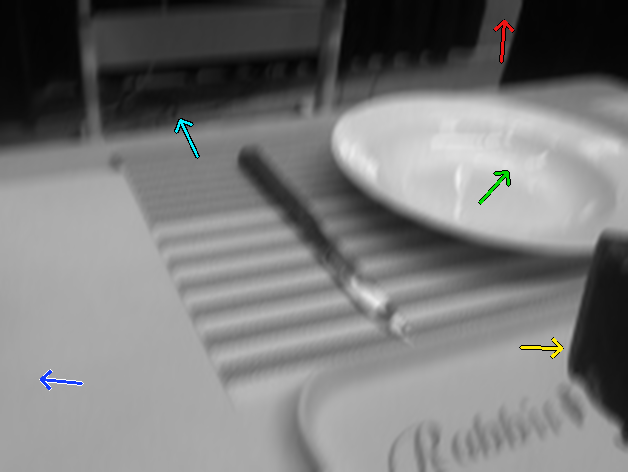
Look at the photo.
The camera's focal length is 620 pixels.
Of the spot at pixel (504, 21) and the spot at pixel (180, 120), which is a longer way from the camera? Ranking the spot at pixel (504, 21) and the spot at pixel (180, 120) by depth, the farther comes out as the spot at pixel (504, 21).
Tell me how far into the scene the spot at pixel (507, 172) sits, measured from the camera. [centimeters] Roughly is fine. In this image, the depth of the spot at pixel (507, 172) is roughly 48 centimetres.
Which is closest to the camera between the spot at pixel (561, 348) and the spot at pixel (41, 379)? The nearer to the camera, of the spot at pixel (561, 348) and the spot at pixel (41, 379), is the spot at pixel (41, 379).
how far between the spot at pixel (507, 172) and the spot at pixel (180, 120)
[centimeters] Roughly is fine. The distance separating the spot at pixel (507, 172) and the spot at pixel (180, 120) is roughly 165 centimetres.
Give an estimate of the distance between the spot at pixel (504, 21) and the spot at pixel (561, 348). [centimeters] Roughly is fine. Going straight from the spot at pixel (504, 21) to the spot at pixel (561, 348) covers 296 centimetres.
